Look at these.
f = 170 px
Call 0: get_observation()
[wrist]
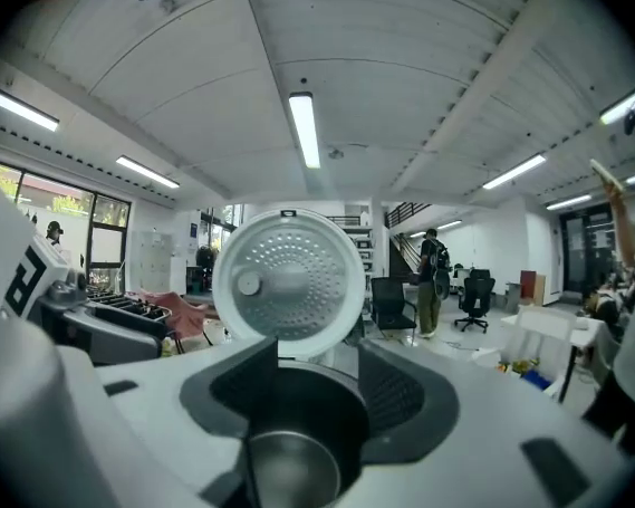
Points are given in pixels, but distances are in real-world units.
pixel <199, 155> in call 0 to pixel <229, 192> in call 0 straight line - 1.44 metres
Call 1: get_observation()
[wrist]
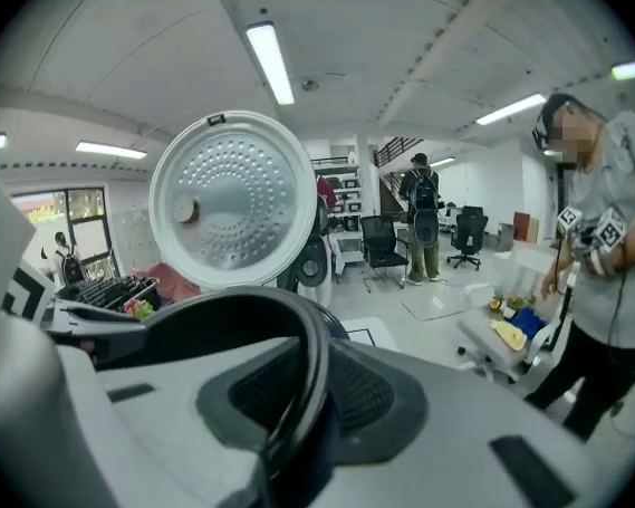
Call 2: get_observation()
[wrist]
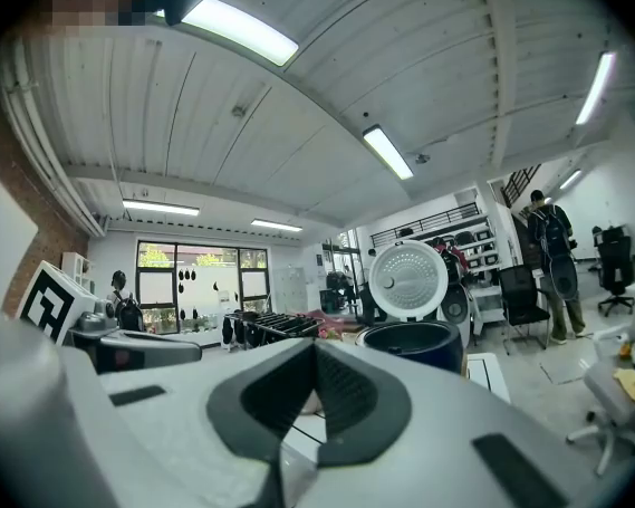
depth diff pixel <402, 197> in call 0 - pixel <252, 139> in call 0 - 1.54 metres
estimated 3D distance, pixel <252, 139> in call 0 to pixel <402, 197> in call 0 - 3.21 metres
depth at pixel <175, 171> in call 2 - 1.79 metres
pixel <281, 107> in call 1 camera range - 2.16 metres
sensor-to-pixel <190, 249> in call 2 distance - 3.57 metres
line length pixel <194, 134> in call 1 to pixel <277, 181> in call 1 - 0.15 metres
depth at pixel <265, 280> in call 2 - 4.72 metres
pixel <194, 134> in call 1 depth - 0.19 metres
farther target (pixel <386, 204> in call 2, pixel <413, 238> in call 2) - Pixel <386, 204> in call 2
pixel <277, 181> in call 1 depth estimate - 0.23 metres
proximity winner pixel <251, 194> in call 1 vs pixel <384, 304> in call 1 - Pixel <251, 194> in call 1
